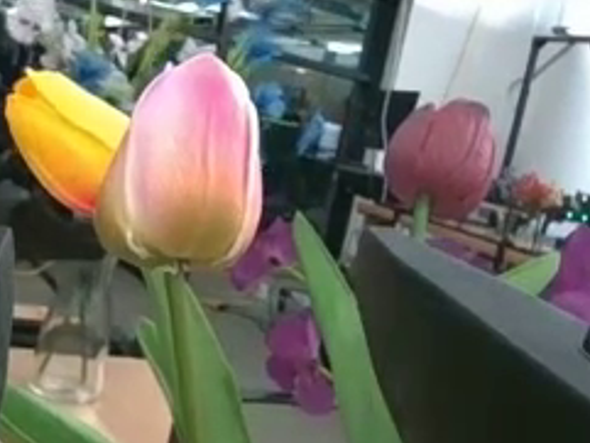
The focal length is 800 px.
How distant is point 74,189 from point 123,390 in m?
0.47

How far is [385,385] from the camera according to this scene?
0.10 metres

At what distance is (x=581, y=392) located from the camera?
71 mm

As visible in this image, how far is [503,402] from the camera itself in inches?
3.17

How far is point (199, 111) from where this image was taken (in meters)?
0.17

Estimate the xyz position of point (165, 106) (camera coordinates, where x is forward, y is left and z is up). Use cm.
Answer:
(16.9, 2.8, 2.5)

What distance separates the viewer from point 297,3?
500.1cm

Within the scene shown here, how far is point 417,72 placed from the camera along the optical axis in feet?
15.60

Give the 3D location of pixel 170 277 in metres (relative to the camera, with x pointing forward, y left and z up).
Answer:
(0.183, 0.029, -0.013)

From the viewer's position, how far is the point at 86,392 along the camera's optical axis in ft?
2.07

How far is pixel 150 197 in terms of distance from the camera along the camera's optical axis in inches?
6.49

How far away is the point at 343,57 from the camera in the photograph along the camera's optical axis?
512.8 cm

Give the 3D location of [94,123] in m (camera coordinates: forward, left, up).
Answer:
(0.222, 0.058, 0.028)
